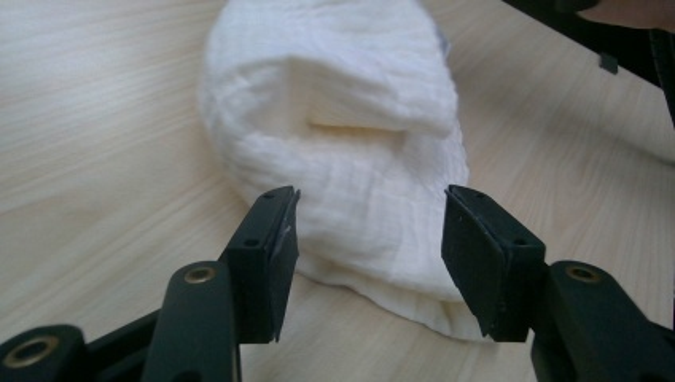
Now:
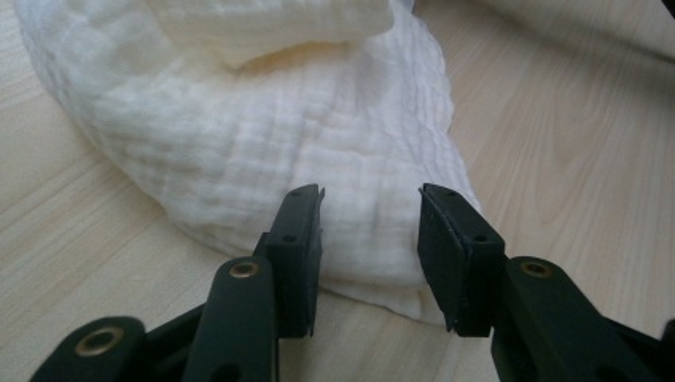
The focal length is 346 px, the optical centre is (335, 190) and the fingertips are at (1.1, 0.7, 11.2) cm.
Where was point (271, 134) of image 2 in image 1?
[353, 176]
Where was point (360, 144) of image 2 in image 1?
[410, 193]
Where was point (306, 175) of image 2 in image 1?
[375, 207]
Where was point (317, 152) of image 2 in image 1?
[382, 194]
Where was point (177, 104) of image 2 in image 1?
[292, 150]
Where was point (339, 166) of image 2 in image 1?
[397, 205]
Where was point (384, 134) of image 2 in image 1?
[426, 189]
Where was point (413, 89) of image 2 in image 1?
[443, 162]
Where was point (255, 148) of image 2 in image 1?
[344, 184]
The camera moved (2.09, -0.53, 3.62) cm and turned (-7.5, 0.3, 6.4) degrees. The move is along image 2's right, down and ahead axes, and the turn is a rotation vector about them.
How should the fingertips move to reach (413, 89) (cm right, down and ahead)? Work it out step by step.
Same point in image 1: (443, 162)
Lens distortion: small
Without the rotation = (443, 162) rotated by (7.5, -0.3, -6.4) degrees = (437, 104)
Shift in x = 437 - 413 = 24 px
Pixels from centre = 437 - 335 = 102 px
Depth = (focal length × move right - pixels from centre × move ahead) / shift = (346 × 2.09 - 102 × 3.62) / 24 = (723.14 - 369.24) / 24 = 353.9 / 24 = 14.7 cm
Right of the camera = (x - centre x) × depth / focal length = (413 - 335) × 14.7 / 346 = 3.3 cm
Down from the camera = (y - centre y) × depth / focal length = (89 - 190) × 14.7 / 346 = -4.3 cm
From the fingertips = (right, down, depth) - fingertips = (3.3, -4.3, 14.7) - (1.1, 0.7, 11.2) = (2.2, -5.0, 3.5) cm
If I closed now, would that point be between the fingertips? no
